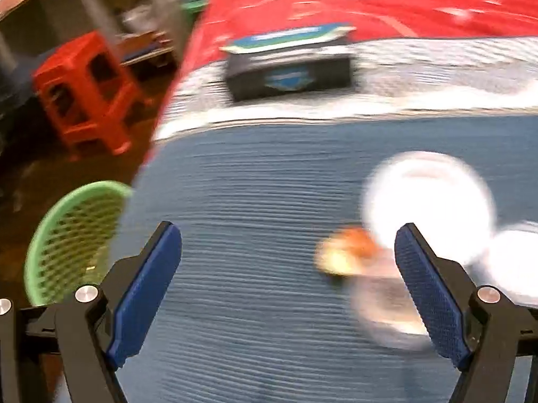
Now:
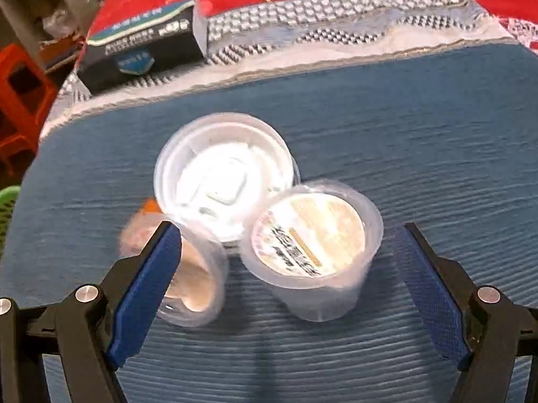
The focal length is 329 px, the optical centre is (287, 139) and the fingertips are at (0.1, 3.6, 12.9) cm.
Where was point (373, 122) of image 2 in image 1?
[524, 171]
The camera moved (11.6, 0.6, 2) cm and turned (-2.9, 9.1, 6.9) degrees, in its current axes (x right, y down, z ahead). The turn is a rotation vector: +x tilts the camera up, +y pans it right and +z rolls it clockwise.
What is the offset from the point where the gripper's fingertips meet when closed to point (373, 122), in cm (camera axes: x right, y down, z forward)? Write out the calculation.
Same point in image 1: (524, 171)
Lens distortion: too large to triangulate
Depth by eye ~ 25.9 cm
Right of the camera = (x - centre x) * depth / focal length = (373 - 287) * 25.9 / 329 = 6.8 cm
Down from the camera = (y - centre y) * depth / focal length = (122 - 139) * 25.9 / 329 = -1.3 cm
From the fingertips = (right, down, depth) - fingertips = (6.8, -1.3, 25.9) - (0.1, 3.6, 12.9) = (6.7, -4.9, 13.0) cm
Would closing now pinch that exact spot? no
